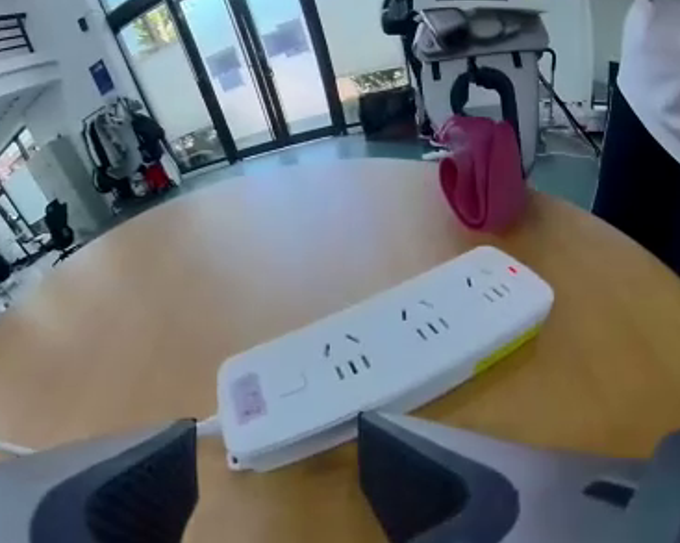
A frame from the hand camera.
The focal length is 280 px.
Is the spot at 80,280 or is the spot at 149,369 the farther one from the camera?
spot at 80,280
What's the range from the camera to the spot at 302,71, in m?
3.16
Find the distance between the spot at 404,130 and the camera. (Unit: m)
3.26
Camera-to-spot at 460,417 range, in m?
0.14
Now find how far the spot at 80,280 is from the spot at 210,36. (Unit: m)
4.04
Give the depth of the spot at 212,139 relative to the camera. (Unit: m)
3.56
